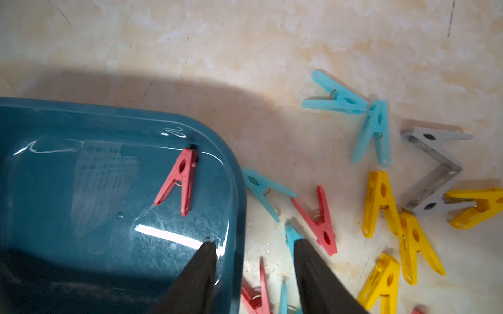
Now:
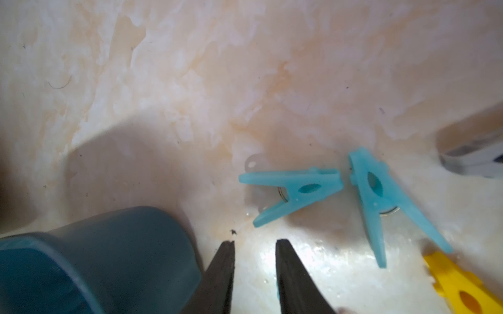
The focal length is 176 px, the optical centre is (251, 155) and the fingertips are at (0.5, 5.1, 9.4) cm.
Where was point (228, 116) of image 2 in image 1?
[325, 38]
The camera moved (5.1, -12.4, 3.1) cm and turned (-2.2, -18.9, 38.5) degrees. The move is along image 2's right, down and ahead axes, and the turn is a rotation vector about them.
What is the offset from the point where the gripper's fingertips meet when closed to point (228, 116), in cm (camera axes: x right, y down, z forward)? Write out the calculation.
In image 1: (325, 38)
Lens distortion: small
Without the rotation = (325, 38) rotated by (2.2, 18.9, -38.5) degrees = (289, -32)
Shift in y = -32 − 116 = -148 px
Pixels from centre = -32 − 155 = -187 px
Depth = (focal length × move down − pixels from centre × move ahead) ÷ shift = (176 × (-12.4) − (-187) × 3.1) ÷ (-148) = (-2182.4 − (-579.7)) ÷ (-148) = -1602.7 ÷ (-148) = 10.8 cm
Right of the camera ≈ -1.4 cm
Down from the camera ≈ -2.2 cm
Offset = (right, down, depth) − fingertips = (-1.4, -2.2, 10.8) − (0.5, 5.1, 9.4) = (-1.9, -7.3, 1.4) cm
Would the fingertips close on that exact spot? no
